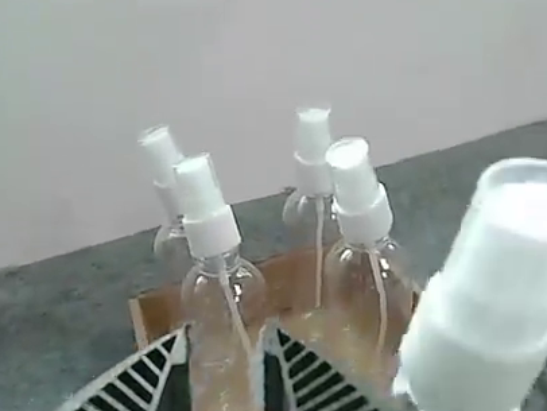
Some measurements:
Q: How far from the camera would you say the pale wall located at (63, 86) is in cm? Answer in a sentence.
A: Relative to the camera, the pale wall located at (63, 86) sits at a depth of 42.4 cm.
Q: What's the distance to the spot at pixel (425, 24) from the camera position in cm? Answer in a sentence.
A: The distance from the camera to the spot at pixel (425, 24) is 51.1 cm.
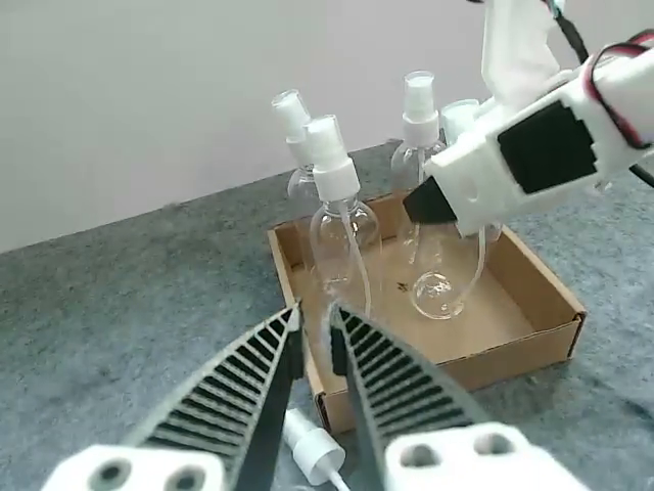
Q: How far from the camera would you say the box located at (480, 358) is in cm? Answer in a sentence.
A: Relative to the camera, the box located at (480, 358) sits at a depth of 24.4 cm.
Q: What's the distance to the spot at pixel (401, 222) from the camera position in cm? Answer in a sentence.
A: The distance from the camera to the spot at pixel (401, 222) is 36.6 cm.
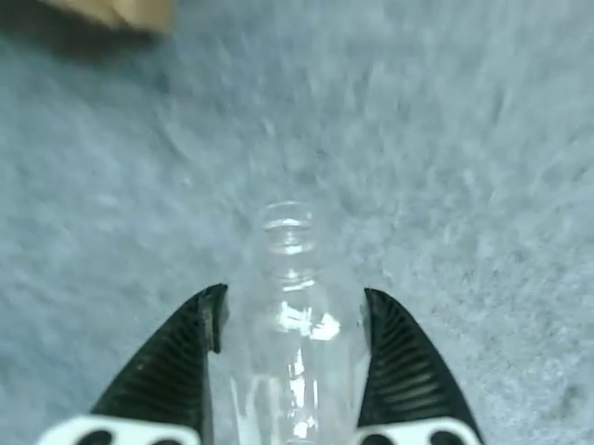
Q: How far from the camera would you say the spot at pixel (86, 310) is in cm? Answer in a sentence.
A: Relative to the camera, the spot at pixel (86, 310) sits at a depth of 19.4 cm.
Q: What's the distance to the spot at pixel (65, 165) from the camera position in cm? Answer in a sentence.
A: The distance from the camera to the spot at pixel (65, 165) is 17.2 cm.
